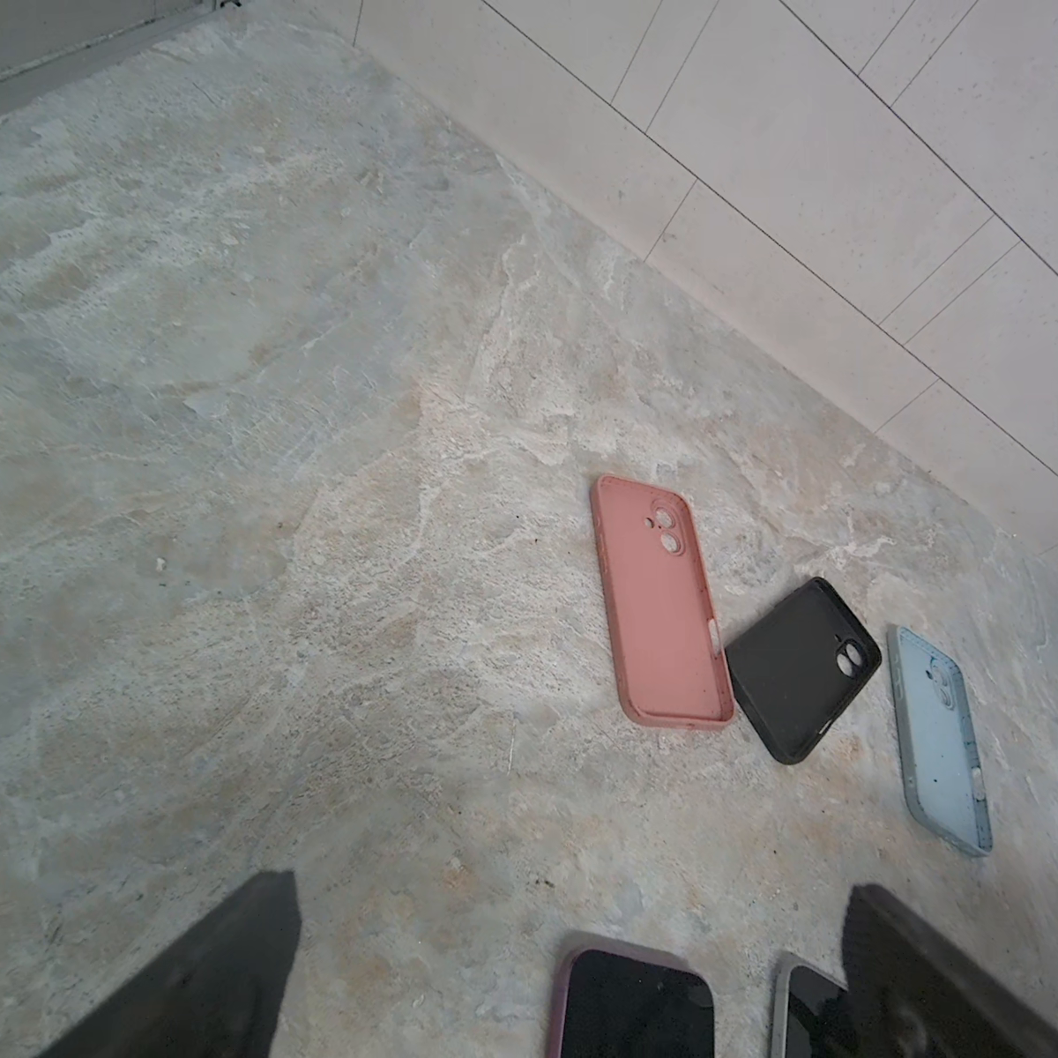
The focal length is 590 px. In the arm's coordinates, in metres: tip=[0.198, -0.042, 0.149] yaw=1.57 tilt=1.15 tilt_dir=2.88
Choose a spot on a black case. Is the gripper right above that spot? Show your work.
Black case: pixel (804, 668)
Going straight down, the gripper lands at: (344, 963)
Offset right in the picture ≈ 0.263 m
Offset up in the picture ≈ 0.159 m
Picture right, in the arm's axes = (cos(yaw), sin(yaw)) = (cos(1.57), sin(1.57)) = (0.001, 1.000)
Picture up, in the arm's axes = (-sin(yaw), cos(yaw)) = (-1.000, 0.001)
Move = offset right × picture right + offset up × picture up = 0.263 × (0.001, 1.000) + 0.159 × (-1.000, 0.001) = (-0.159, 0.263) m
Goal = tip + move = (0.198, -0.042) + (-0.159, 0.263) = (0.039, 0.221) m
Length of the move = √((-0.159)² + 0.263²) = 0.307 m
Lined up (within 0.02 m)? 0.307 ≥ 0.02, so no
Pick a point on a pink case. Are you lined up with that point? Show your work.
Pink case: pixel (660, 605)
Going straight down, the gripper lands at: (344, 963)
Offset right in the picture ≈ 0.146 m
Offset up in the picture ≈ 0.171 m
Picture right, in the arm's axes = (cos(yaw), sin(yaw)) = (cos(1.57), sin(1.57)) = (0.001, 1.000)
Picture up, in the arm's axes = (-sin(yaw), cos(yaw)) = (-1.000, 0.001)
Move = offset right × picture right + offset up × picture up = 0.146 × (0.001, 1.000) + 0.171 × (-1.000, 0.001) = (-0.171, 0.146) m
Goal = tip + move = (0.198, -0.042) + (-0.171, 0.146) = (0.027, 0.104) m
Length of the move = √((-0.171)² + 0.146²) = 0.225 m
Lined up (within 0.02 m)? 0.225 ≥ 0.02, so no
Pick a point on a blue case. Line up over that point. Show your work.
Blue case: pixel (941, 737)
Going straight down, the gripper lands at: (344, 963)
Offset right in the picture ≈ 0.400 m
Offset up in the picture ≈ 0.139 m
Picture right, in the arm's axes = (cos(yaw), sin(yaw)) = (cos(1.57), sin(1.57)) = (0.001, 1.000)
Picture up, in the arm's axes = (-sin(yaw), cos(yaw)) = (-1.000, 0.001)
Move = offset right × picture right + offset up × picture up = 0.400 × (0.001, 1.000) + 0.139 × (-1.000, 0.001) = (-0.139, 0.400) m
Goal = tip + move = (0.198, -0.042) + (-0.139, 0.400) = (0.059, 0.358) m
Length of the move = √((-0.139)² + 0.400²) = 0.423 m
Lined up before moving (within 0.02 m)? 0.423 ≥ 0.02, so no
